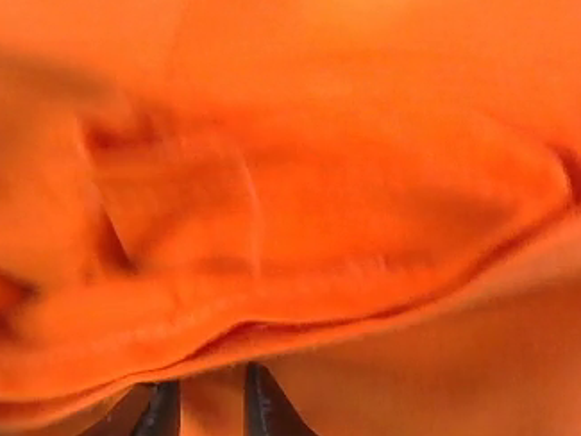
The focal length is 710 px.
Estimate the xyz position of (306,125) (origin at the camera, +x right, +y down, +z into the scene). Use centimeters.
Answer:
(0.3, -1.6, 12.9)

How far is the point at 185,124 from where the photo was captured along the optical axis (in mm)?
135

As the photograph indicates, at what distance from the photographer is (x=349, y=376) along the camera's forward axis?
0.457 feet

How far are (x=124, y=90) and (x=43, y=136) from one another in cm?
2.4

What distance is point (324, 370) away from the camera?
0.461ft

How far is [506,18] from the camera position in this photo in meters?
0.117

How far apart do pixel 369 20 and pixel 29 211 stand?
0.261 feet

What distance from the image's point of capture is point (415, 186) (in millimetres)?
126

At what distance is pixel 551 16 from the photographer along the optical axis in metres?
0.115

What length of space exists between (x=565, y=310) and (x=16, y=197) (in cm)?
11.2

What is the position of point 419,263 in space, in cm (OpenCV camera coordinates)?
(2.3, 0.8, 12.9)

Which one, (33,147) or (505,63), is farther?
(33,147)

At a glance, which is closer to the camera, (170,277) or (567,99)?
(567,99)

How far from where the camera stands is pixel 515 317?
12.6 cm

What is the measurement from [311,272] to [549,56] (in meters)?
0.054

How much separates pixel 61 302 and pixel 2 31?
0.184 feet

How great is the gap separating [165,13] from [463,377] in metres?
0.086

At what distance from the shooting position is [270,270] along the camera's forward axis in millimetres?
135

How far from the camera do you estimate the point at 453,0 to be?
0.118 metres

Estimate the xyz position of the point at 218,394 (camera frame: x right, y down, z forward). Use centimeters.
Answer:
(-1.6, 3.8, 14.9)

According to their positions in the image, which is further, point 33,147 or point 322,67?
point 33,147
